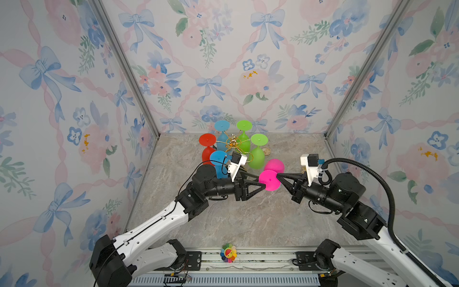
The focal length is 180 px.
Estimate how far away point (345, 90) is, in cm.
101.5
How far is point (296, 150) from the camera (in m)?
1.151
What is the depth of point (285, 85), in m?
1.000
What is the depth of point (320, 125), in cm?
122.1
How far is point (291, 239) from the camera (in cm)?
81.9
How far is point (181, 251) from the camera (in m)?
0.683
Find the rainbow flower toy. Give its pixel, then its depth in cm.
(228, 253), 76.8 cm
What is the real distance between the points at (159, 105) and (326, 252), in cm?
112.0
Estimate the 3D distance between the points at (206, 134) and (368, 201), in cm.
87.4
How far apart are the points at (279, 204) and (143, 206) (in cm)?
69.8
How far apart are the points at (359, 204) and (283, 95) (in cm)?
72.8
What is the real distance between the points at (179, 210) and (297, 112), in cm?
94.5
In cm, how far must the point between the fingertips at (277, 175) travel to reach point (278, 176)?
0.8
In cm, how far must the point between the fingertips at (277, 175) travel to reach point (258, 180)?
7.0
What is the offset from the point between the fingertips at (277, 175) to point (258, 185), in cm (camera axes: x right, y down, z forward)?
-6.8, 3.0, -2.7
